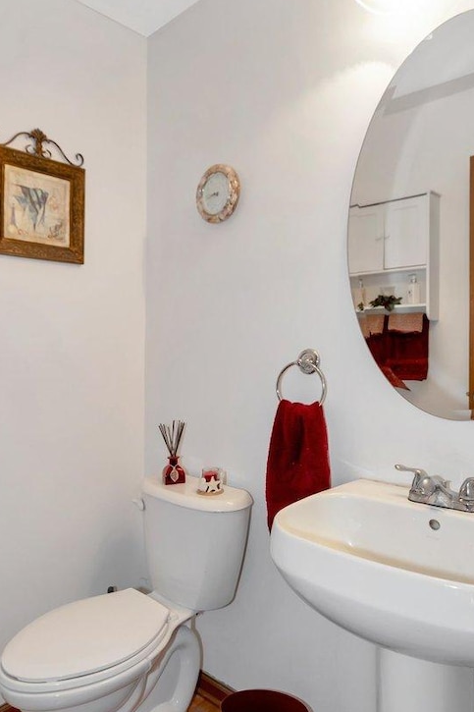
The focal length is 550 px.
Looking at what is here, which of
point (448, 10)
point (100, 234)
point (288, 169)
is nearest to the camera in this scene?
point (448, 10)

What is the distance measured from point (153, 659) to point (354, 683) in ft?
1.82

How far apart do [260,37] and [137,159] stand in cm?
63

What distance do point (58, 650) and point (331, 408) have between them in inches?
37.2

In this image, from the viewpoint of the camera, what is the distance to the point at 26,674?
1246mm

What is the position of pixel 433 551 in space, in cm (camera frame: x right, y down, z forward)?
(42, 42, 118)

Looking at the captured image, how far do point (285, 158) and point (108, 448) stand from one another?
1.16 meters

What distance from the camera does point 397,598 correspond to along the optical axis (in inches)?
35.2

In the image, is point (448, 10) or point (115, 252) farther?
point (115, 252)

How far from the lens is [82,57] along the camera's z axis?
6.43 feet

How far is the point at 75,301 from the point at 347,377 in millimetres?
992

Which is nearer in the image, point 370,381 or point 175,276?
point 370,381

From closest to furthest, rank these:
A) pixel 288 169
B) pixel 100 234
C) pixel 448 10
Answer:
pixel 448 10, pixel 288 169, pixel 100 234

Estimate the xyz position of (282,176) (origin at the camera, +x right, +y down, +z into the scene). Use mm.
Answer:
(132, -527, 1681)

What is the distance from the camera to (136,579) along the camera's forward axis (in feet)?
6.93

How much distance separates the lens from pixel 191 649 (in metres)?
1.72

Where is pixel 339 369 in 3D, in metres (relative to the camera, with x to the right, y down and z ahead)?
(0.28, 0.04, 1.53)

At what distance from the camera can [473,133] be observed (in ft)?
4.23

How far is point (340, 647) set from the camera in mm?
1508

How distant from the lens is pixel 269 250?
5.60 feet

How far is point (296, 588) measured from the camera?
3.45 ft

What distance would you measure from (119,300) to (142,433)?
52 cm
